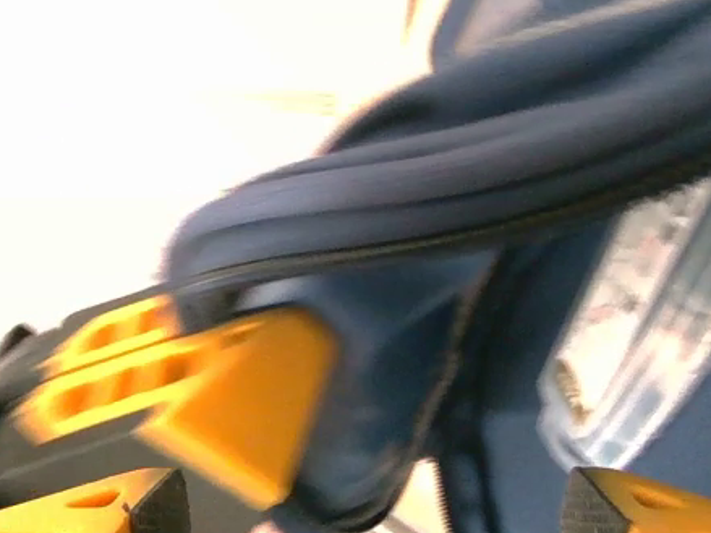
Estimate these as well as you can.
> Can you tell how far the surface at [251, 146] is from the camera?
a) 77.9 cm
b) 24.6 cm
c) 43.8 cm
a
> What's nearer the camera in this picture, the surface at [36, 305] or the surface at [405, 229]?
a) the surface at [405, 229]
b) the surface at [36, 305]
a
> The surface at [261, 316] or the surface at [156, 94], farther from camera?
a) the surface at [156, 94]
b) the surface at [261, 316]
a
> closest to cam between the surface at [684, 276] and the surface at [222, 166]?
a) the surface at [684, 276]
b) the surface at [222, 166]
a
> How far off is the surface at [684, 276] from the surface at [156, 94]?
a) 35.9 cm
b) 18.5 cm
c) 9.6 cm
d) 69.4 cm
d
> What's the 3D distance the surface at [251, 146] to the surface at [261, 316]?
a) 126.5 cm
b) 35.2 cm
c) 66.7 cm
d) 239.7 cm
c
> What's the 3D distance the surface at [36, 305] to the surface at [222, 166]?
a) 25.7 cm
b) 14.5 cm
a
